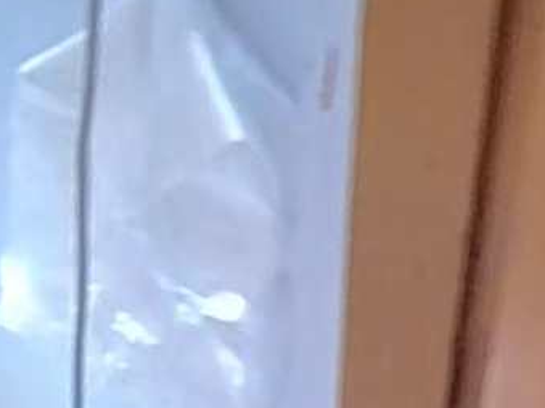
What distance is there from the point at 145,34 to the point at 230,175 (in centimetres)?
11.5

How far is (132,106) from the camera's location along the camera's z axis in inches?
27.15

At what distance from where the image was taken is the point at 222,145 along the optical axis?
618mm

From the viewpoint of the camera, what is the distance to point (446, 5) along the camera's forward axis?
16.59 inches

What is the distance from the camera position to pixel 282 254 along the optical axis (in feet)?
2.05

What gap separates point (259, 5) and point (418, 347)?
10.46 inches

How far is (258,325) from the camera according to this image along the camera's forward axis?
64.8 cm

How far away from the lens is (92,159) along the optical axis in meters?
0.69

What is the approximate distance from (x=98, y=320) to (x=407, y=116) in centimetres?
34.7

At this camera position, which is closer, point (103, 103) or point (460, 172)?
point (460, 172)

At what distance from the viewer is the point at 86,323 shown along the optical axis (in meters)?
0.72

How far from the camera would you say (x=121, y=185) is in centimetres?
70.2

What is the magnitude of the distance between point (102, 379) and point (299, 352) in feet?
0.56

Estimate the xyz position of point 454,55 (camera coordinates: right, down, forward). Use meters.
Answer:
(0.068, -0.055, 0.426)

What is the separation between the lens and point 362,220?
48.3cm

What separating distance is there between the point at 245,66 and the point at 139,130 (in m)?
0.08

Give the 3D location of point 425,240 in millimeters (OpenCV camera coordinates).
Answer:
(64, 15, 466)

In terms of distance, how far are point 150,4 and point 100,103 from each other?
6.6 cm

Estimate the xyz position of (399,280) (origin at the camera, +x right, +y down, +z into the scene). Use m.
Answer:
(0.055, 0.033, 0.480)
